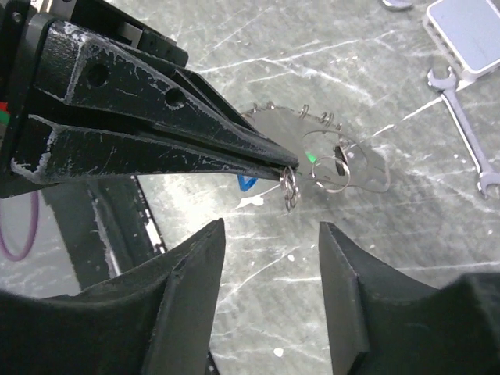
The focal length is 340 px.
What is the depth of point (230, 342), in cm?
39.3
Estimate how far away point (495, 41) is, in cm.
39.2
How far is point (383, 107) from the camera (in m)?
0.417
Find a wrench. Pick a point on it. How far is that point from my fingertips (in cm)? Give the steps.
Where the fingertips would meet: at (272, 228), depth ≈ 14.9 cm
Wrench: at (444, 85), depth ≈ 40.8 cm
Ahead = object depth − fingertip depth = 40.8 − 14.9 = 25.9 cm
Right of the fingertips ≈ 19.8 cm
Down from the fingertips ≈ -14.0 cm
Straight-line distance = √(ahead² + right² + down²) = √(25.9² + 19.8² + (-14.0)²) = 35.5 cm
